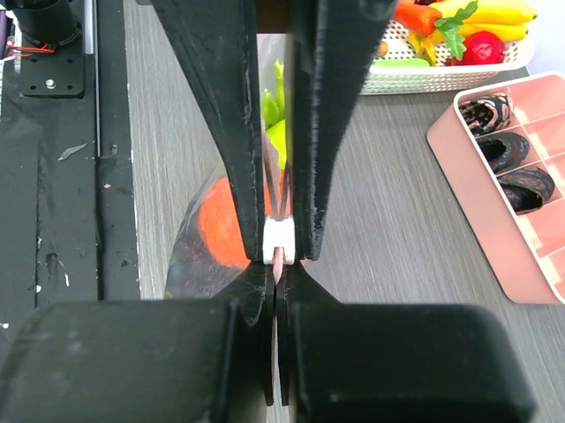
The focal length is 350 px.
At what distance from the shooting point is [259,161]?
0.089 m

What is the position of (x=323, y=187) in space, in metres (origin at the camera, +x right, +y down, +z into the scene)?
(0.011, -0.007, 0.095)

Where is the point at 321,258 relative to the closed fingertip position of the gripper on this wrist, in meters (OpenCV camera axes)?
(0.051, 0.042, 0.290)

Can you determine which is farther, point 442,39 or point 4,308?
point 442,39

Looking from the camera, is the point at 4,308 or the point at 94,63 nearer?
the point at 4,308

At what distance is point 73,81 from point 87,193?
0.151 meters

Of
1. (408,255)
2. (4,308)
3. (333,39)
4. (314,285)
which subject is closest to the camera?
(333,39)

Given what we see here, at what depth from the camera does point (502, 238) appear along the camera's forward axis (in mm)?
453

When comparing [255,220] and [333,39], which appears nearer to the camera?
[333,39]

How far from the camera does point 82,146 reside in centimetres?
41.6

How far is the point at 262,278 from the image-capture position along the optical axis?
0.334ft

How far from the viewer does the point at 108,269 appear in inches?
15.55

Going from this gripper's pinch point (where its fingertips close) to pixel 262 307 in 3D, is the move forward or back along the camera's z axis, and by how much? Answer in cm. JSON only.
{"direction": "back", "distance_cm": 6.9}

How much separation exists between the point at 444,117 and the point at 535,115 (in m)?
0.223

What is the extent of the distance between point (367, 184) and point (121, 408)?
48.1cm

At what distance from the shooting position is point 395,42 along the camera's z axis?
0.579m

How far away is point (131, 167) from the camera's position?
428mm

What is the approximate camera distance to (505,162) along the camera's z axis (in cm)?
46.0

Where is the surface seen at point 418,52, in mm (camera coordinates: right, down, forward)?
(216, -255, 549)

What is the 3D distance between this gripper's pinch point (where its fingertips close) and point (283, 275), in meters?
0.044

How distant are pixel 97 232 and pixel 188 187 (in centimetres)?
11.5

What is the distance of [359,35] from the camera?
2.74 inches

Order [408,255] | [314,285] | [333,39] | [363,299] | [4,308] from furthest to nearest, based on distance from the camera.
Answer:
[408,255] > [363,299] > [4,308] > [314,285] > [333,39]

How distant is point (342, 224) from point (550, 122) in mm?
412

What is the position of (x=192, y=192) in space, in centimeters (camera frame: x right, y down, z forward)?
(-11.4, -2.3, 43.0)

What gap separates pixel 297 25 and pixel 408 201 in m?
0.459

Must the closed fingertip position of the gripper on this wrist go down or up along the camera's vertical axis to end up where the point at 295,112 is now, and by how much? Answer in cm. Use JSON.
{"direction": "up", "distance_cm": 4.1}
